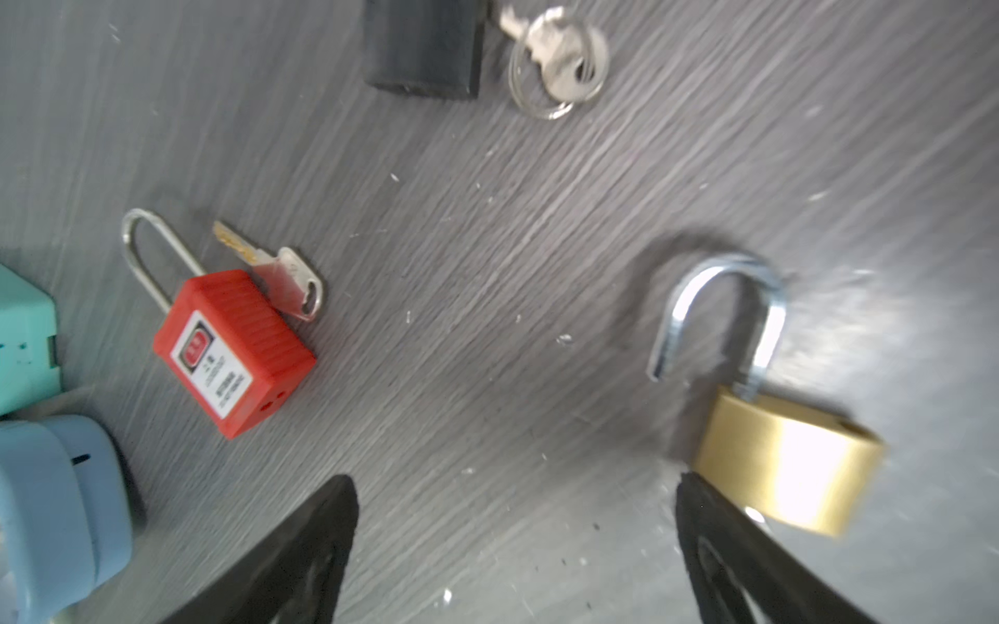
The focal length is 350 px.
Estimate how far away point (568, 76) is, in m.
0.088
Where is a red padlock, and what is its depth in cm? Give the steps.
Position in the image: (227, 345)
Opposite edges: (154, 351), (247, 273)
Span in the image = sqrt((247 - 154)^2 + (351 - 273)^2) = 121 px
Real span: about 4.3 cm
Distance from the camera = focal length * real span / span in the image = 350 * 4.3 / 121 = 12.4 cm
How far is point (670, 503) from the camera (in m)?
0.108
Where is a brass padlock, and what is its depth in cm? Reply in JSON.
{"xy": [789, 460], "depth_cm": 8.5}
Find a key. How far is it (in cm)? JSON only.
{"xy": [293, 282], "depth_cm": 12.9}
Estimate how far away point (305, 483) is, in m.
0.155
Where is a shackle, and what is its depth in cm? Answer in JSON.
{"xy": [726, 263], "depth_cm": 8.5}
